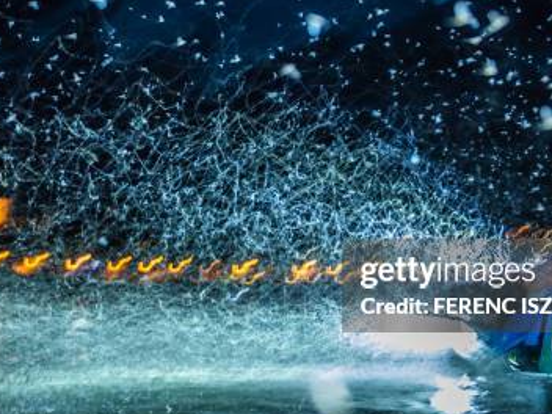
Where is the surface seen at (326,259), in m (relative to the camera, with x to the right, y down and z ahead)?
(2.53, 2.60, 49.94)

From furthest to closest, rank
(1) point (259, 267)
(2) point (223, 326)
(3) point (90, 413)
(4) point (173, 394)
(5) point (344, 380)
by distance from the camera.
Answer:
(1) point (259, 267), (2) point (223, 326), (5) point (344, 380), (4) point (173, 394), (3) point (90, 413)

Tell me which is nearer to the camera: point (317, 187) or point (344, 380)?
point (344, 380)

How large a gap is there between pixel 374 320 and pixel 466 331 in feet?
18.2

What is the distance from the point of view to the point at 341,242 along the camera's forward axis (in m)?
49.3

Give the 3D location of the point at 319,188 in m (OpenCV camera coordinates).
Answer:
(1.47, -0.61, 34.16)

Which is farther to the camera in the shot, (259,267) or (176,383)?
(259,267)

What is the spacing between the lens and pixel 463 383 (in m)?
22.9

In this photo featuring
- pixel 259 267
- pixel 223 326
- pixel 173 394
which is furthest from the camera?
pixel 259 267

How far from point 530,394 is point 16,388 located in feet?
33.0

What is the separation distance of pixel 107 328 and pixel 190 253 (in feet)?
95.4

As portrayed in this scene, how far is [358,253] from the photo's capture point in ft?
149

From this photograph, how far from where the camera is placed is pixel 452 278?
42888 mm

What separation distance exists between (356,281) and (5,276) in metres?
21.4

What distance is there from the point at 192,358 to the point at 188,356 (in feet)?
1.14

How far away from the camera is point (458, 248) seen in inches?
1880

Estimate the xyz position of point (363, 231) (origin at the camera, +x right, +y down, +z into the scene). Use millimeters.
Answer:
(3475, 970, 40216)

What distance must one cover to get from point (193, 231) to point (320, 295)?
1237cm

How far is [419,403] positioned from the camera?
61.5ft

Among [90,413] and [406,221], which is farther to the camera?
[406,221]

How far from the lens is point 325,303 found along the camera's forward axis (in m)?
46.5

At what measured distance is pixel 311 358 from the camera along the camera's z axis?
29695 mm

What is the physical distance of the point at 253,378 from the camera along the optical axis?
23.3 meters
